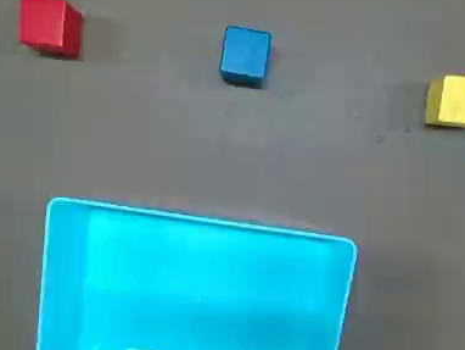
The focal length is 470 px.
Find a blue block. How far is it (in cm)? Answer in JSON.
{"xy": [244, 54], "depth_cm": 49.7}
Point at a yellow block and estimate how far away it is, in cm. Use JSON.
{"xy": [458, 101], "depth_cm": 50.2}
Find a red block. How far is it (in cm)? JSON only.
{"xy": [50, 25], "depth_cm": 50.1}
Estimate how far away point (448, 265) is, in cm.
57.9
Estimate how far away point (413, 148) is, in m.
0.56
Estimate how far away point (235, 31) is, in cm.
49.3
